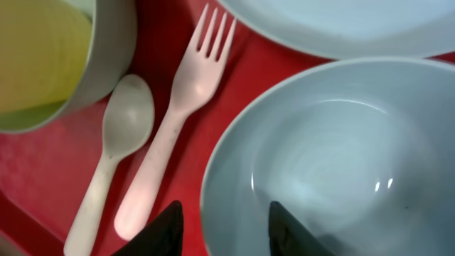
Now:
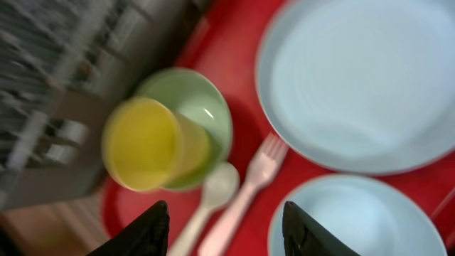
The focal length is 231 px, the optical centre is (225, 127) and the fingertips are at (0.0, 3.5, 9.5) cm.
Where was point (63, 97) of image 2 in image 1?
out of view
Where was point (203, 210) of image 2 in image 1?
[105, 162]
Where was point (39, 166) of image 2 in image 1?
out of view
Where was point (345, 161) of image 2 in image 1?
[349, 45]
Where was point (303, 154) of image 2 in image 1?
[268, 36]
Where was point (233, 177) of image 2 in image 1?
[147, 102]
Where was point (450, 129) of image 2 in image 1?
out of view
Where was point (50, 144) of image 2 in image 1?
out of view
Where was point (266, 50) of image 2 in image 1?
out of view
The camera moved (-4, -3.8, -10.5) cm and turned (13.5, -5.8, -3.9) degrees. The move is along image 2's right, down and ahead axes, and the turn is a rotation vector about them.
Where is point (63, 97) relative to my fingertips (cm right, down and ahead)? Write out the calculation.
Match in image 1: out of view, so can't triangulate
Depth ≈ 22.4 cm
Right of the camera = (x - centre x) * depth / focal length = (63 - 225) * 22.4 / 231 = -15.7 cm
Down from the camera = (y - centre y) * depth / focal length = (97 - 127) * 22.4 / 231 = -2.9 cm
Offset = (right, down, depth) - fingertips = (-15.7, -2.9, 22.4) - (0.0, 3.5, 9.5) = (-15.7, -6.4, 12.9) cm
Would the fingertips close on that exact spot? no
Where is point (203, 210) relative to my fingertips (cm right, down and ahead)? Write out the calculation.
Match in image 1: (105, 162)
Lens distortion: small
Without the rotation = (105, 162) rotated by (-13.5, 5.8, 3.9) degrees = (123, 210)
Disparity in x = 123 - 203 = -80 px
Pixels from centre = 123 - 225 = -102 px
Depth = (focal length * move right - pixels from centre * move ahead) / disparity = (231 * (-4) - (-102) * (-10.5)) / (-80) = (-924 - 1071) / (-80) = -1995 / (-80) = 24.9 cm
Right of the camera = (x - centre x) * depth / focal length = (203 - 225) * 24.9 / 231 = -2.4 cm
Down from the camera = (y - centre y) * depth / focal length = (210 - 127) * 24.9 / 231 = 8.9 cm
Offset = (right, down, depth) - fingertips = (-2.4, 8.9, 24.9) - (0.0, 3.5, 9.5) = (-2.4, 5.4, 15.4) cm
Would the fingertips close on that exact spot? no
